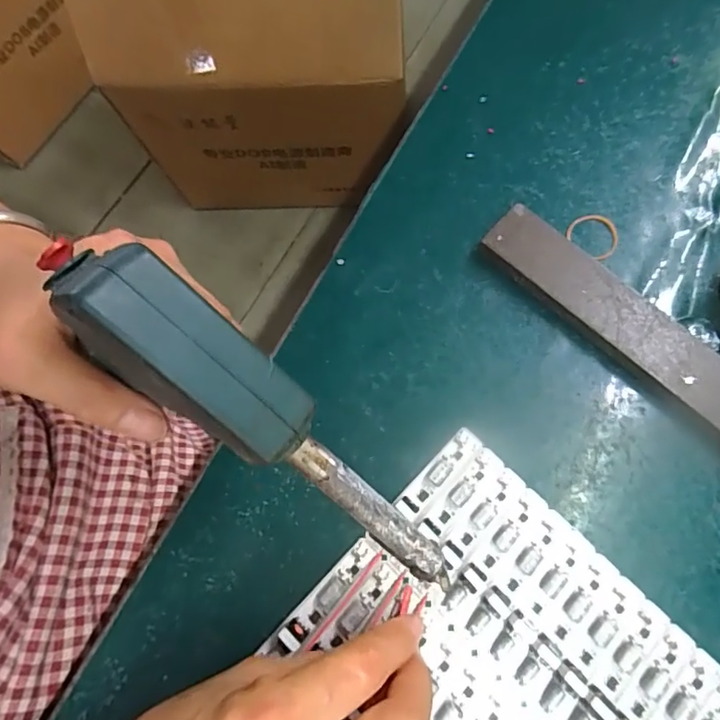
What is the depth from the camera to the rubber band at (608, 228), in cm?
31.2
